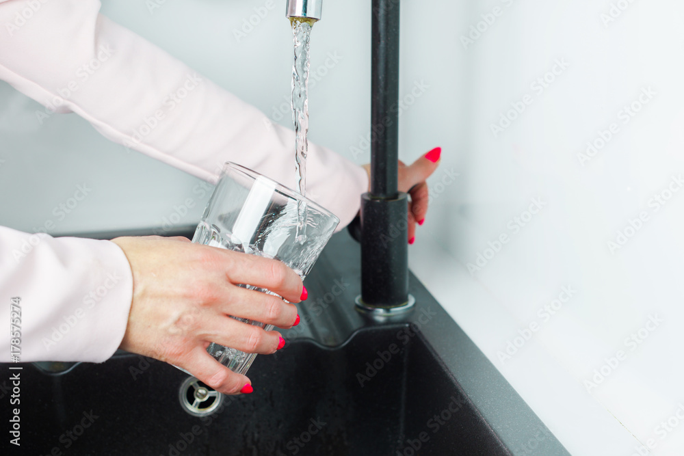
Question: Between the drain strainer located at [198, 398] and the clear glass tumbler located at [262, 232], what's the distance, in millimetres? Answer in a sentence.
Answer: The Euclidean distance from the drain strainer located at [198, 398] to the clear glass tumbler located at [262, 232] measures 204 mm.

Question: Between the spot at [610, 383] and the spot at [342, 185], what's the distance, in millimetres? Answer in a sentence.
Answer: The Euclidean distance from the spot at [610, 383] to the spot at [342, 185] measures 283 mm.

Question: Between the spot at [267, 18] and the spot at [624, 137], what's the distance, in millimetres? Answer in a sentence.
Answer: The Euclidean distance from the spot at [267, 18] to the spot at [624, 137] measures 434 mm.

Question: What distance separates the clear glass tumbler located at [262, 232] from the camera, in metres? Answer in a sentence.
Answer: In this image, the depth of the clear glass tumbler located at [262, 232] is roughly 0.578 m.

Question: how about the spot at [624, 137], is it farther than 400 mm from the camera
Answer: yes

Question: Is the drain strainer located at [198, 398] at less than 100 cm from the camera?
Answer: yes

